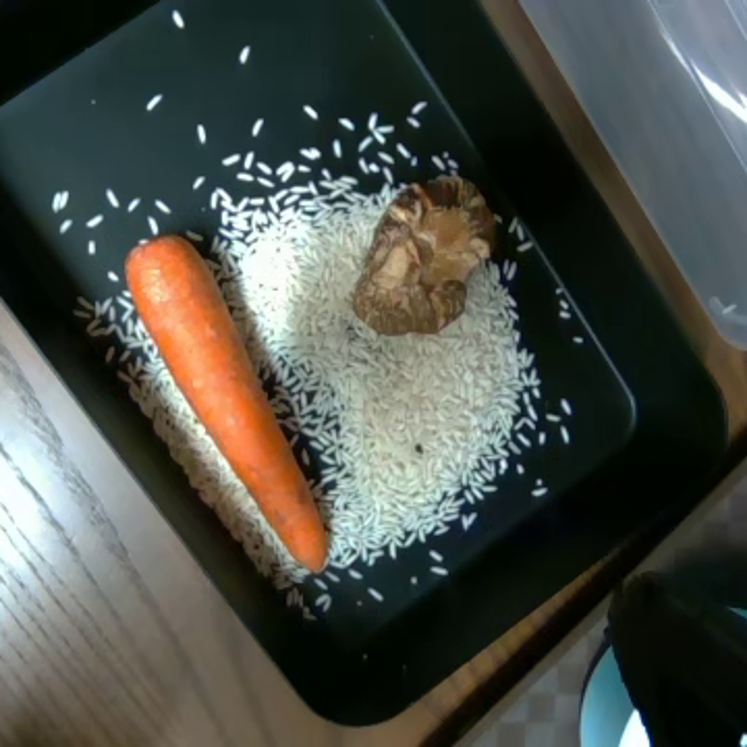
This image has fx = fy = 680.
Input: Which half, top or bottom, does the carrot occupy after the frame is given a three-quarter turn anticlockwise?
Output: top
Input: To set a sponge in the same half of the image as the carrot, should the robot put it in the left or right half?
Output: left
